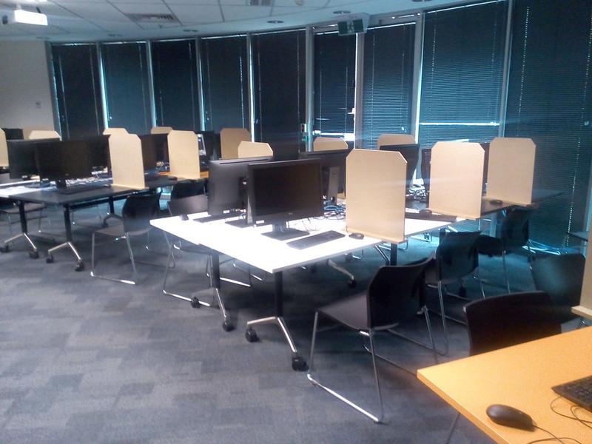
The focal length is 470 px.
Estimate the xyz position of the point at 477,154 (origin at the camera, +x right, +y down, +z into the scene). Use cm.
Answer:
(131, -49, 336)

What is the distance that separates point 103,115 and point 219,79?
8.29 ft

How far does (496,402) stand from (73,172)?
4579 millimetres

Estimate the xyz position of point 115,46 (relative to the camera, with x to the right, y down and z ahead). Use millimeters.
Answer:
(-3251, -3145, 8398)

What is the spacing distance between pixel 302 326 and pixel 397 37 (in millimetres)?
4257

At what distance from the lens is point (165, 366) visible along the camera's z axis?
2.81 metres

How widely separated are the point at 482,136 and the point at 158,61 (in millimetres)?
5697

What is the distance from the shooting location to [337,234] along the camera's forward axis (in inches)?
119

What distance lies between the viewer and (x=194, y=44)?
7.94 meters

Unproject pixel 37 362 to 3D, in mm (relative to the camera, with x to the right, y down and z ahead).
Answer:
(-1581, 862, 2857)

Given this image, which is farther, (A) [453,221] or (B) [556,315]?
(A) [453,221]

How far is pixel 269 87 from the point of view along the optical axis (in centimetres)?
745

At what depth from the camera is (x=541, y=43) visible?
461 cm

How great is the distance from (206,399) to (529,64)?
4.44 metres

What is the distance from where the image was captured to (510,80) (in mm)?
4926

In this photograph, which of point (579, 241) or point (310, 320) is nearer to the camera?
point (310, 320)

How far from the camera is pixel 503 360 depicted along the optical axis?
148 cm

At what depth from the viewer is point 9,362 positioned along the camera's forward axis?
2863 mm

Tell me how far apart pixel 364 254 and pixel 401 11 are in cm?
307

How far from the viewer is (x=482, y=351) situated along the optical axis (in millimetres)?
1753

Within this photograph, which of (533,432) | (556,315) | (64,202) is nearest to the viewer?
(533,432)

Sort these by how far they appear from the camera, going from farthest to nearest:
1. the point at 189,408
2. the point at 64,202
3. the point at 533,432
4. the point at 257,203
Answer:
the point at 64,202, the point at 257,203, the point at 189,408, the point at 533,432

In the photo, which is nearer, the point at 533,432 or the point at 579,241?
the point at 533,432
